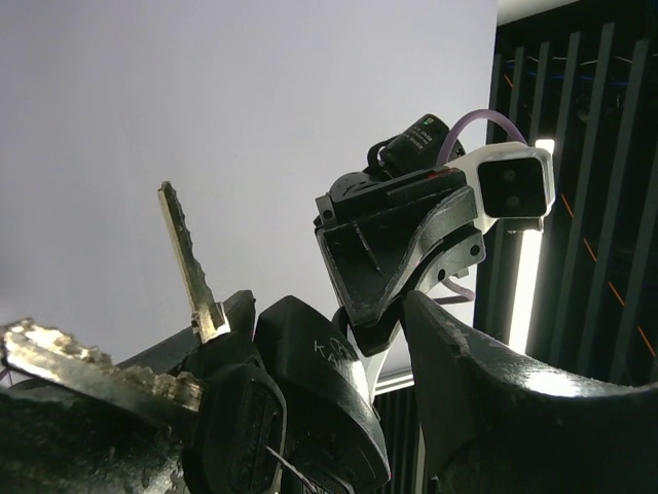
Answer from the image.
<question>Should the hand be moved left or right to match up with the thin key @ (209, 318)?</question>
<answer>left</answer>
